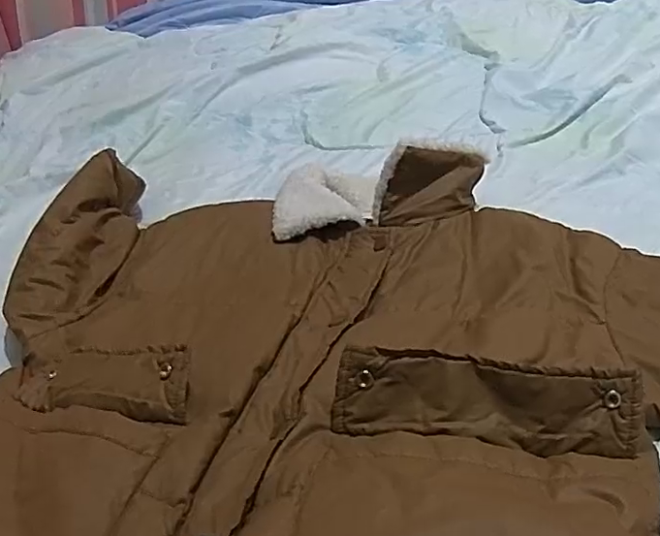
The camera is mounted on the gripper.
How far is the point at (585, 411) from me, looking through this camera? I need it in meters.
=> 0.327 meters
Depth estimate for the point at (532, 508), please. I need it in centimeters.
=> 26.8 centimeters
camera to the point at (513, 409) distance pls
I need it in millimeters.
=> 337 millimeters
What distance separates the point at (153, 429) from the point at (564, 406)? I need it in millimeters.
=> 264 millimeters
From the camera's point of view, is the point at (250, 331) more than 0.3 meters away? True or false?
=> True
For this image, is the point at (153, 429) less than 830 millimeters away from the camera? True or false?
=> True
